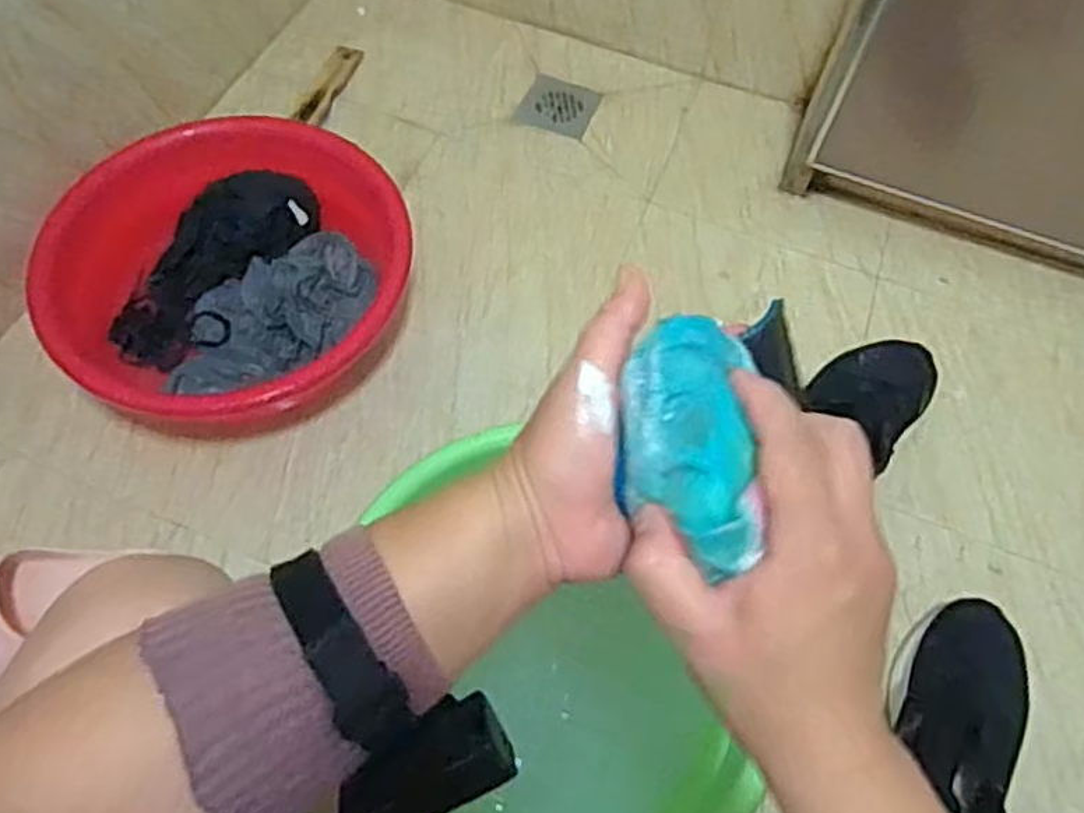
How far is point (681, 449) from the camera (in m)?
0.336
